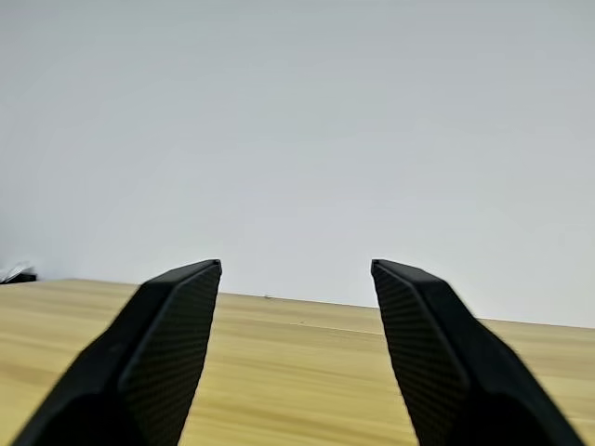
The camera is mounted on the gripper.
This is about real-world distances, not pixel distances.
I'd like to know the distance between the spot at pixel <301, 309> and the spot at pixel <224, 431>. Roughly 13.8 in.
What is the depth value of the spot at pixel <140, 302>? Roughly 2.6 in.
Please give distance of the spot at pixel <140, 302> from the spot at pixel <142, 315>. Roughly 0.2 in.
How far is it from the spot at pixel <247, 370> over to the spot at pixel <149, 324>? Roughly 13.2 in.
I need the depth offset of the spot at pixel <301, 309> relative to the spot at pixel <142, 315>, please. Roughly 21.1 in.
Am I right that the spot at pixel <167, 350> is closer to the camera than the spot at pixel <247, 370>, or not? Yes.
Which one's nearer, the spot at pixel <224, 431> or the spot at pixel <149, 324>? The spot at pixel <149, 324>.
